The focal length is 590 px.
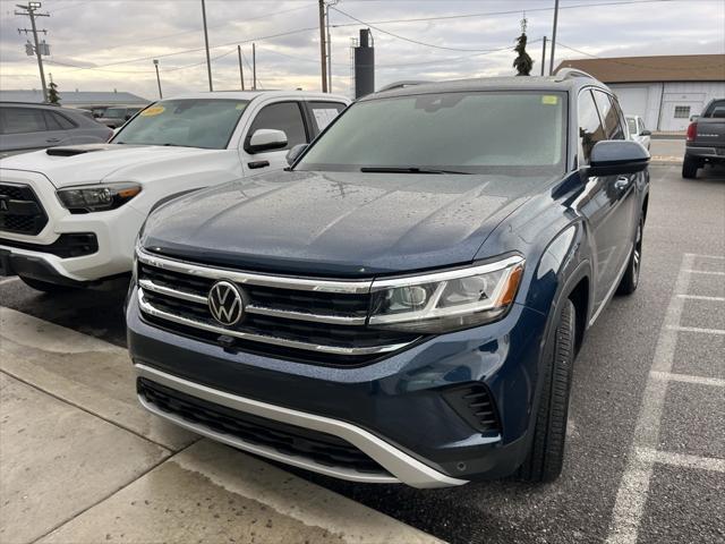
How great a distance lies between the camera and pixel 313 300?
196 centimetres

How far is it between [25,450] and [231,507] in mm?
1201

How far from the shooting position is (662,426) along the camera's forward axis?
2965 millimetres

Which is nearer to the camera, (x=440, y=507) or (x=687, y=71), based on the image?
(x=440, y=507)

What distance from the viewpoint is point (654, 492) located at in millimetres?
2455

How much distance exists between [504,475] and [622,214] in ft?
7.54

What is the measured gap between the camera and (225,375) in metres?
2.10

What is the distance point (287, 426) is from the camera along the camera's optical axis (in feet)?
6.67

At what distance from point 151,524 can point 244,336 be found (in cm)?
90

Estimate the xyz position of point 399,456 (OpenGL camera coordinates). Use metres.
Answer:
(0.12, -0.60, -1.91)

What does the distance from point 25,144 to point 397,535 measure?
811 cm

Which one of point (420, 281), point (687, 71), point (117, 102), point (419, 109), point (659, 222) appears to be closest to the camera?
point (420, 281)

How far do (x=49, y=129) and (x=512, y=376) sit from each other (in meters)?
8.68

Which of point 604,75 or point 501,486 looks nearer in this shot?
point 501,486

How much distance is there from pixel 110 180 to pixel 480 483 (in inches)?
120

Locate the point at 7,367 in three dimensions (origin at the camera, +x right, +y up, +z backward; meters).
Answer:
(-2.27, -0.61, -3.76)

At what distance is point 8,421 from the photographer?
312 cm

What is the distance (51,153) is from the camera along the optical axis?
460cm

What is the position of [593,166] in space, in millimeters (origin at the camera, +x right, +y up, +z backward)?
(1156, 531, -2949)

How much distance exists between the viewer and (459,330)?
1.89 meters

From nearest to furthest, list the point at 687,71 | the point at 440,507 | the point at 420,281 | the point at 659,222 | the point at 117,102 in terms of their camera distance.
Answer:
the point at 420,281 → the point at 440,507 → the point at 659,222 → the point at 687,71 → the point at 117,102

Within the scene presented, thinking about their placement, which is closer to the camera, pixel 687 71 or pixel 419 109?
pixel 419 109

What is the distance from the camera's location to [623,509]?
235 cm
